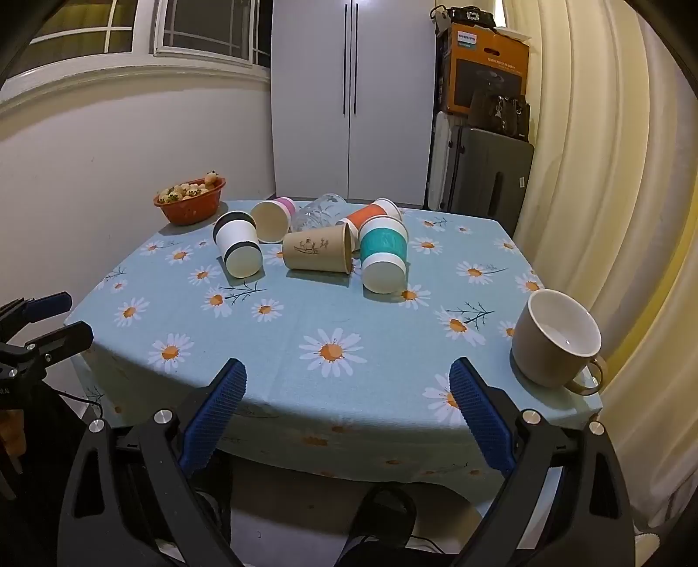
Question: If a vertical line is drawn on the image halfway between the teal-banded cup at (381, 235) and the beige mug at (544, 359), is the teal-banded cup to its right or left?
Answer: left

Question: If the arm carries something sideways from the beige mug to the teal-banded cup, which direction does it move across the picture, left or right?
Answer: left

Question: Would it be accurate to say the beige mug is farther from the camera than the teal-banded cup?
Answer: no

